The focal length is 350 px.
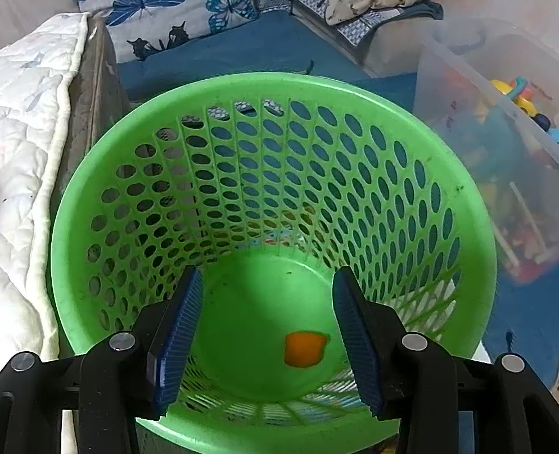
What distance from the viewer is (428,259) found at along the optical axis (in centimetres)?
24.4

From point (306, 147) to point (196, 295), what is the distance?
222 millimetres

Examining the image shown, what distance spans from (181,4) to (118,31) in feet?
0.725

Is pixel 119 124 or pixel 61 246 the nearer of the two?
pixel 61 246

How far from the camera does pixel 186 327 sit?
0.322ft

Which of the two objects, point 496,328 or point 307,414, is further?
point 496,328

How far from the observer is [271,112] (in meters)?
0.285

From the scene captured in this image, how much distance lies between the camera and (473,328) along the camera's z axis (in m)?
0.159

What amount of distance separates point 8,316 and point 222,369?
0.253 m

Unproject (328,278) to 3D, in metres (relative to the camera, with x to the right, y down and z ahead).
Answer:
(0.060, 0.065, 0.426)

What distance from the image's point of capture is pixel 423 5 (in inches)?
27.37

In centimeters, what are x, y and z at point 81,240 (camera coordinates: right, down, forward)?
(-11.9, 1.1, 18.6)

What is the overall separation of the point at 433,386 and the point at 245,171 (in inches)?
11.35

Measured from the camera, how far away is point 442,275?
0.217 m

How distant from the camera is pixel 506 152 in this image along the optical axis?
0.403 metres

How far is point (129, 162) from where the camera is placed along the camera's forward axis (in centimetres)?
23.1

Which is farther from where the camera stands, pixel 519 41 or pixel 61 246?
pixel 519 41
